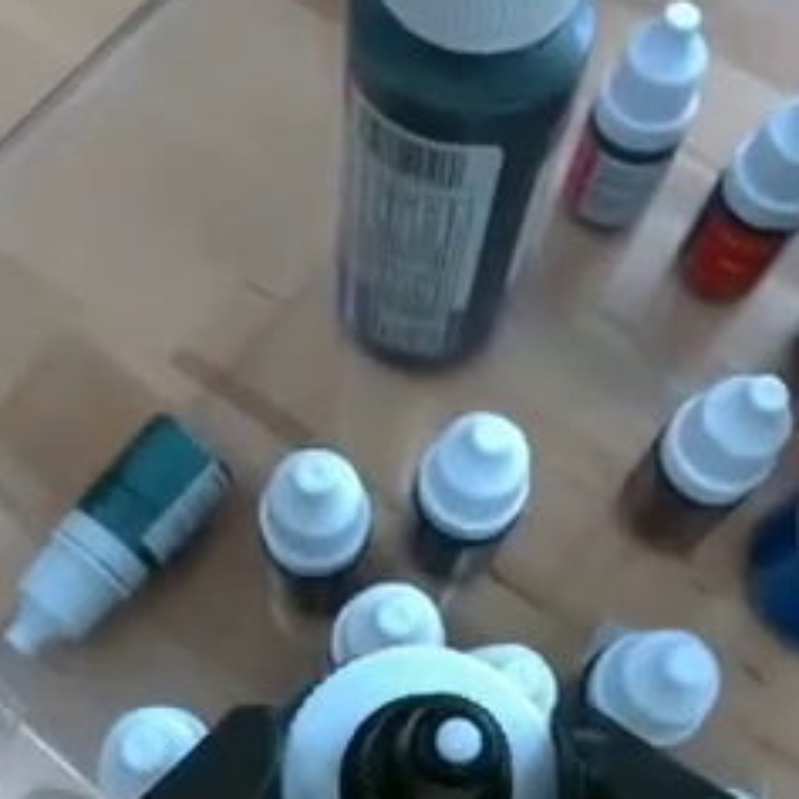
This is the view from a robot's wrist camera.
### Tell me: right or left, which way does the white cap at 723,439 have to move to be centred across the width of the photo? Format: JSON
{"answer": "left"}

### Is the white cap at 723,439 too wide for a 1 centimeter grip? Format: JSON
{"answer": true}

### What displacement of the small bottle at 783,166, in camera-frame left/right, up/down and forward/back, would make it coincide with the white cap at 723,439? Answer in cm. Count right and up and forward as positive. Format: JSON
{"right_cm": -1.8, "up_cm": -5.0, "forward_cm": -1.8}

